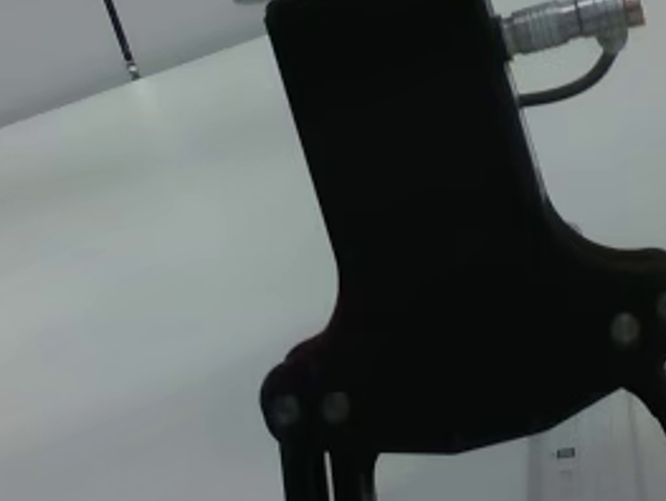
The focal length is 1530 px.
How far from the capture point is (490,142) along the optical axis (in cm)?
28.1

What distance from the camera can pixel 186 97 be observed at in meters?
0.79

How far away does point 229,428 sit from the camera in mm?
484

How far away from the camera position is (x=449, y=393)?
0.29 meters

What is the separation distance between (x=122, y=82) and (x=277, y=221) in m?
0.25

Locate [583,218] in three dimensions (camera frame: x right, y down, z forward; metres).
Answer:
(0.090, -0.011, 0.547)

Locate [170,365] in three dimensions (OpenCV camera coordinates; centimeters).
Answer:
(-5.6, 4.0, 53.3)

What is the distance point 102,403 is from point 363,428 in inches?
9.33

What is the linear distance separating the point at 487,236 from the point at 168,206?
1.282 feet

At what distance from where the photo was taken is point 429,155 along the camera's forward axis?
0.28 meters

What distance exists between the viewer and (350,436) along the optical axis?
0.30 m

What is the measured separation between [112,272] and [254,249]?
0.197ft

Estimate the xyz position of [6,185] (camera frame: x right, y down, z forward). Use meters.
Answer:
(-0.156, -0.031, 0.739)

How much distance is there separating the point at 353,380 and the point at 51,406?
253 millimetres

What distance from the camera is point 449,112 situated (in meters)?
0.28

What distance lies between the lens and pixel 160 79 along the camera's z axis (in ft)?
2.69

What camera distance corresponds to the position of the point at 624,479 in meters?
0.41
